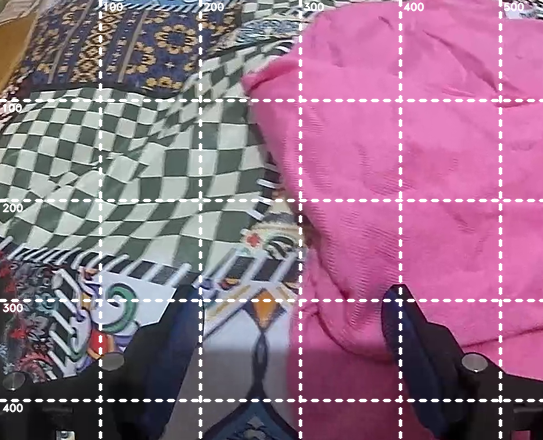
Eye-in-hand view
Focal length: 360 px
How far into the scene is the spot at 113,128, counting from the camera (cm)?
25.8
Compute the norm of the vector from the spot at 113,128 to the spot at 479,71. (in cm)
25.5
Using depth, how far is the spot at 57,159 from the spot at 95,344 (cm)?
16.7
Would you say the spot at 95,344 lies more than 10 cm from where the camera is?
yes
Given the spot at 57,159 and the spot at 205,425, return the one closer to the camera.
spot at 205,425
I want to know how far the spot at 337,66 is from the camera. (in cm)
15.8
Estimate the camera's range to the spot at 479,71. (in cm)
14.2
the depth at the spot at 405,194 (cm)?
11.6
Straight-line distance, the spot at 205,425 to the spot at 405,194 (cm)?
10.7
